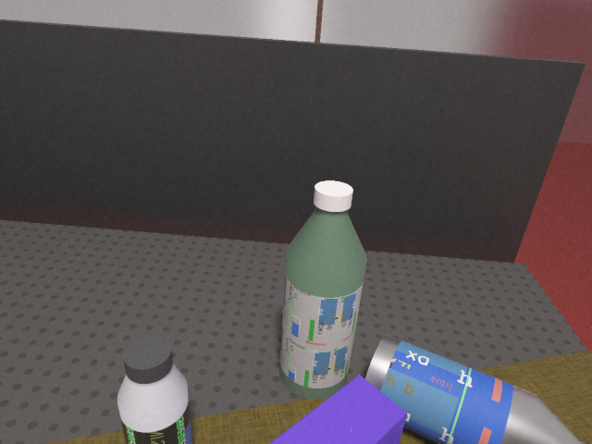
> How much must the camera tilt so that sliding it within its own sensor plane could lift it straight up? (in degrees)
28
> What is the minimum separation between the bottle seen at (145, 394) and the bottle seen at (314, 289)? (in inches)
4.0
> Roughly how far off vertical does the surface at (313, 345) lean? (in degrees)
0
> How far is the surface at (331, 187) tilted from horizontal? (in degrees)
0
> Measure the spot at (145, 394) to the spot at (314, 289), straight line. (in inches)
5.6
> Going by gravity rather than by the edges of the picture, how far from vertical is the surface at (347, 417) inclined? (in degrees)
90
